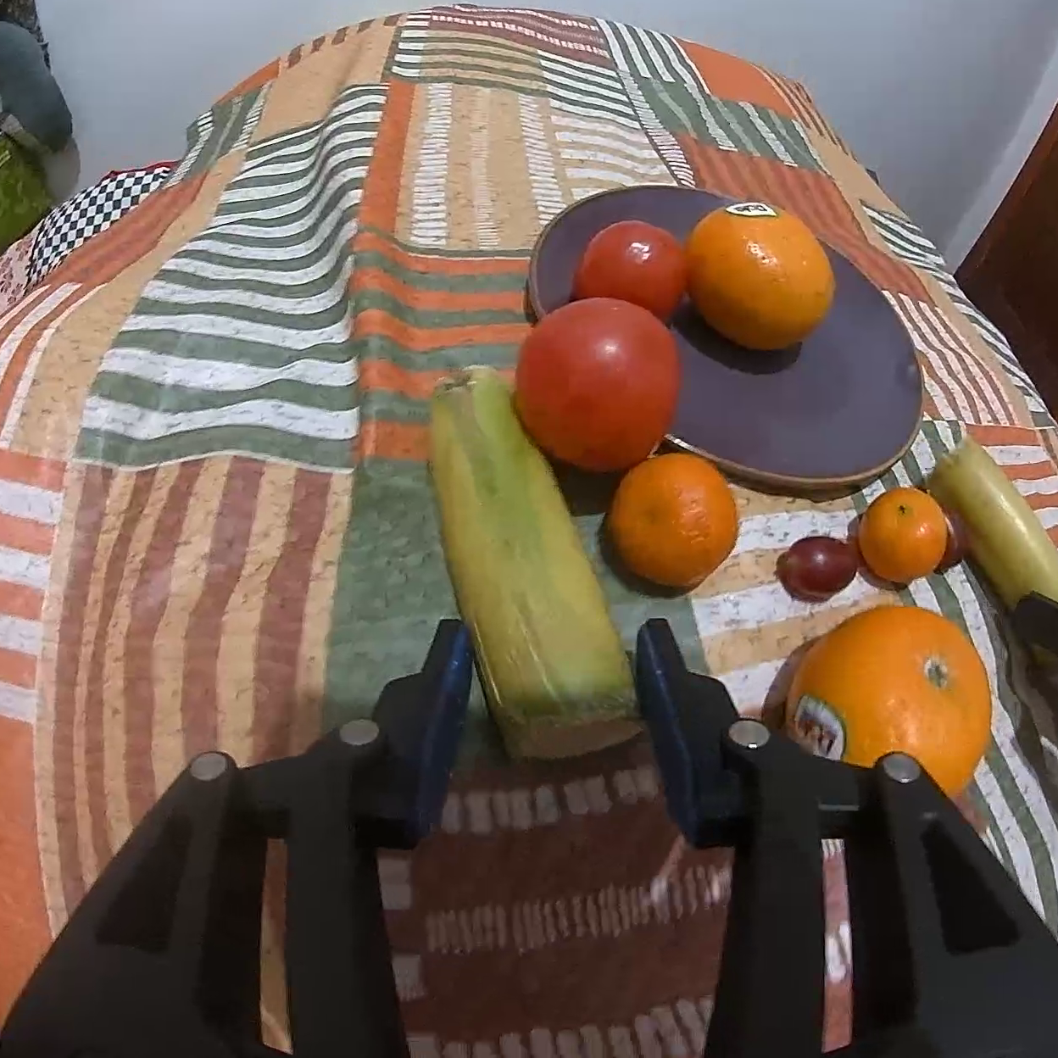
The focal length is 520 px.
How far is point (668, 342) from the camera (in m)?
0.142
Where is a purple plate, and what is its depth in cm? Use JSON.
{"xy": [821, 413], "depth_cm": 20.0}
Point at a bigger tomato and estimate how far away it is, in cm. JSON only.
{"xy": [595, 393], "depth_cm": 13.1}
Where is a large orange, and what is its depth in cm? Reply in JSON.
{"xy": [760, 275], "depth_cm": 17.8}
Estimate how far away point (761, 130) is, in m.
0.378
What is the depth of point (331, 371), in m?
0.183
